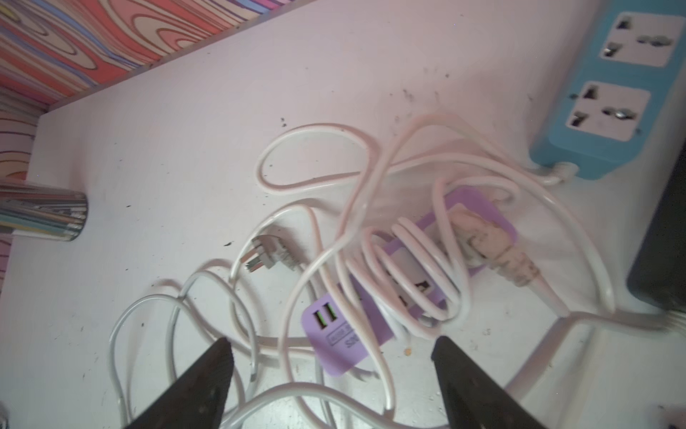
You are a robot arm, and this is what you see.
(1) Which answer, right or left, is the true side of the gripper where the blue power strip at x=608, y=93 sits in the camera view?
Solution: right
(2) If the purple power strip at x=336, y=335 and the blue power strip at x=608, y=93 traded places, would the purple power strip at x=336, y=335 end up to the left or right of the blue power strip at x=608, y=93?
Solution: right
